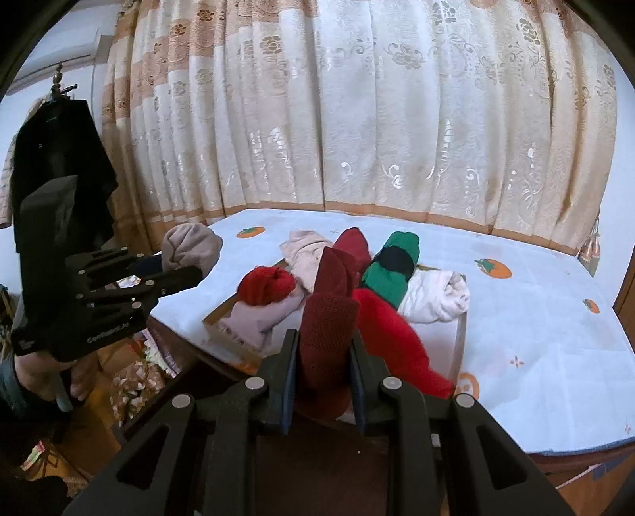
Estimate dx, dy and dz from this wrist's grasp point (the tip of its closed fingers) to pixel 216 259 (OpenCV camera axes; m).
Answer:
(-0.093, -0.049, 0.072)

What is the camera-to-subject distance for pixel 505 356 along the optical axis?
22.7 cm

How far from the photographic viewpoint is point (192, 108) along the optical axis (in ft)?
2.227

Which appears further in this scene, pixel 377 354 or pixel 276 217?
pixel 276 217

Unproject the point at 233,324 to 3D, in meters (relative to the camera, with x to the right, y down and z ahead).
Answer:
(-0.106, 0.061, 0.279)

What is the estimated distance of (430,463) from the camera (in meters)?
0.041

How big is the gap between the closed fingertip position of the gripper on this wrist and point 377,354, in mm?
103

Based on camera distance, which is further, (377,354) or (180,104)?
(180,104)

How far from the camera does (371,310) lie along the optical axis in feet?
0.768

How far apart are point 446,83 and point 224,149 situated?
0.762 m

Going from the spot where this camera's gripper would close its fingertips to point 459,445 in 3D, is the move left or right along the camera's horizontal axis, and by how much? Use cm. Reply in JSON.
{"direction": "right", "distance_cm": 3.7}

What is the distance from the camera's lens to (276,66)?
0.539 meters

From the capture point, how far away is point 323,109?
0.567 metres

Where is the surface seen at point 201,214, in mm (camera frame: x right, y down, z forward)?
(-528, -264, 969)

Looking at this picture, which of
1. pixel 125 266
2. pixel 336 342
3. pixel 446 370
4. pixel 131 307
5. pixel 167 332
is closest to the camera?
pixel 336 342

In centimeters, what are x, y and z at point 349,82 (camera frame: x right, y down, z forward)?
(7.5, -50.8, 50.0)

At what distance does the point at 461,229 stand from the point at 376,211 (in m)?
0.254

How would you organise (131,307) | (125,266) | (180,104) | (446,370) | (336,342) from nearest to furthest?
1. (336,342)
2. (131,307)
3. (125,266)
4. (446,370)
5. (180,104)

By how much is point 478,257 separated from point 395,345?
0.380m

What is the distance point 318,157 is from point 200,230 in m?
0.586

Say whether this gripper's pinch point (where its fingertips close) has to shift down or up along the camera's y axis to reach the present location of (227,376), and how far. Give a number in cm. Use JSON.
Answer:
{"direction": "down", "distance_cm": 8.9}

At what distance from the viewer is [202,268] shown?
18.8 cm

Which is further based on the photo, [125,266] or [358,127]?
[358,127]

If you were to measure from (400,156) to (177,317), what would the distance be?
62.4 cm

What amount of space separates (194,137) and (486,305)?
104.9cm

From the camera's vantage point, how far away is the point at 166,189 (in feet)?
3.252

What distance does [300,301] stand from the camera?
1.147 feet
